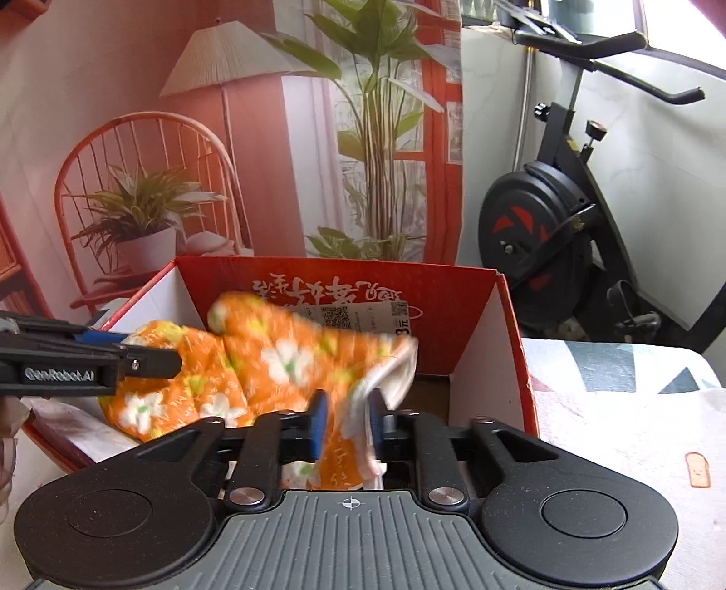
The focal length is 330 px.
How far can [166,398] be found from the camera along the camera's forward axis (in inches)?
7.07

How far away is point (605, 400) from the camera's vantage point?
0.896 ft

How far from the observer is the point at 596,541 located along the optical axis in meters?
0.036

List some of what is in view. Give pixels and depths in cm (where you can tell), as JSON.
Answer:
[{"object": "orange floral cloth", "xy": [272, 363]}, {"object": "red box", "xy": [513, 363], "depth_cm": 17.9}]

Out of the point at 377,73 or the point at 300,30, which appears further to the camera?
the point at 377,73

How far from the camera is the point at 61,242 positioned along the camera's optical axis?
527 millimetres

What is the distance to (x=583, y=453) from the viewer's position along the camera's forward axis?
234 millimetres

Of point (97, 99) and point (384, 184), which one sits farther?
point (384, 184)

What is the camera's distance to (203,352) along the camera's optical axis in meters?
0.208

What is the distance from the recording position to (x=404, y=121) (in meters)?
0.605

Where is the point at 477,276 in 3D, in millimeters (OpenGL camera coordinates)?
(101, 32, -248)

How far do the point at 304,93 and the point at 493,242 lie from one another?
0.751 m

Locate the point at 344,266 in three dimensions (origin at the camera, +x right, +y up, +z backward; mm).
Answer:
(-2, 41, -274)

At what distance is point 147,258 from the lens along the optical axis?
62.3 cm

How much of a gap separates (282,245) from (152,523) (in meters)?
0.697

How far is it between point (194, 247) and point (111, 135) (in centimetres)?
30.2

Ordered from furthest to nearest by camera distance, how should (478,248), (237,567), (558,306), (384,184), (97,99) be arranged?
1. (478,248)
2. (558,306)
3. (384,184)
4. (97,99)
5. (237,567)

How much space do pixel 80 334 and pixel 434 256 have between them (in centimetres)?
77.1
